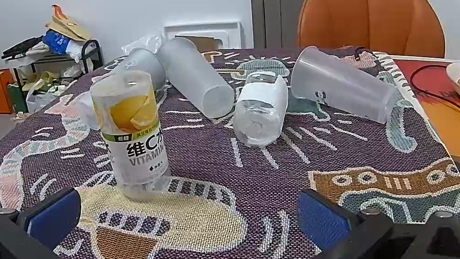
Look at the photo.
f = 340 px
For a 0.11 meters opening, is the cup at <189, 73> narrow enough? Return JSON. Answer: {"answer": true}
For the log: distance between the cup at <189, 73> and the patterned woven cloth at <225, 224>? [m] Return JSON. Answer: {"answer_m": 0.269}
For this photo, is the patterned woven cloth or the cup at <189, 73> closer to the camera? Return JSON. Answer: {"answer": "patterned woven cloth"}
